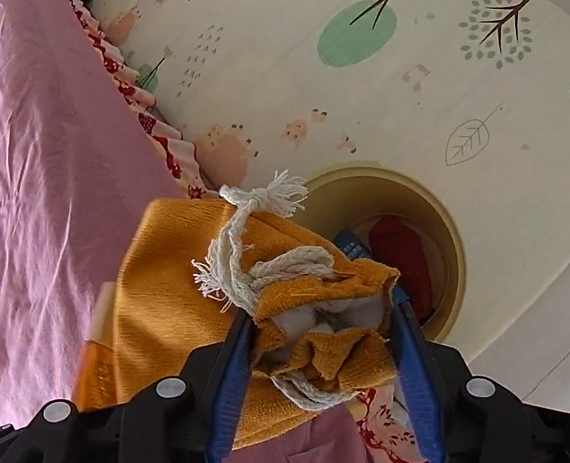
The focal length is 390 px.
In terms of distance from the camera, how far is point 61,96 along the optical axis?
1.682 feet

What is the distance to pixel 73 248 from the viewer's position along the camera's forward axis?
0.356m

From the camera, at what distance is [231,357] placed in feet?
0.311

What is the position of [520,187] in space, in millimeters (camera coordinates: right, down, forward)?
(446, -81, 644)

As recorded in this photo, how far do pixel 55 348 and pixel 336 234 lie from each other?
1.725 ft

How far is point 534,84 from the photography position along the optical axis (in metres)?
0.642

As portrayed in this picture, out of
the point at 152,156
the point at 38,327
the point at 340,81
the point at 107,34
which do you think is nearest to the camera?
the point at 38,327

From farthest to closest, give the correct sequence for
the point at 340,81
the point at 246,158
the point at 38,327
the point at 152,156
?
the point at 246,158 → the point at 340,81 → the point at 152,156 → the point at 38,327

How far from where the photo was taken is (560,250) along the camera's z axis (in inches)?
23.65

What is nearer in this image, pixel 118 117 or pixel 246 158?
pixel 118 117

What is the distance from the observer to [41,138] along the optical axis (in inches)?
16.95

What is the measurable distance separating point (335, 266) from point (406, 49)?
2.637ft

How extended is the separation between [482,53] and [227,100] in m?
0.613

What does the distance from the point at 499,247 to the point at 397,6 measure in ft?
1.956

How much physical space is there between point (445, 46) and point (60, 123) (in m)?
0.755

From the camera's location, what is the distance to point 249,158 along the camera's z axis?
0.881 metres

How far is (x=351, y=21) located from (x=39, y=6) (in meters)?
0.803

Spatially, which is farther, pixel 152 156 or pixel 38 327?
pixel 152 156

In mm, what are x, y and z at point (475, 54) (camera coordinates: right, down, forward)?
(400, -379, 701)

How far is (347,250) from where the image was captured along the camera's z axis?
713 mm

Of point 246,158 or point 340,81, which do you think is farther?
point 246,158

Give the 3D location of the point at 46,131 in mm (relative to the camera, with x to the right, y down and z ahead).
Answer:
(-322, -128, 439)

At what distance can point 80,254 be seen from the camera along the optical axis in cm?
35.5
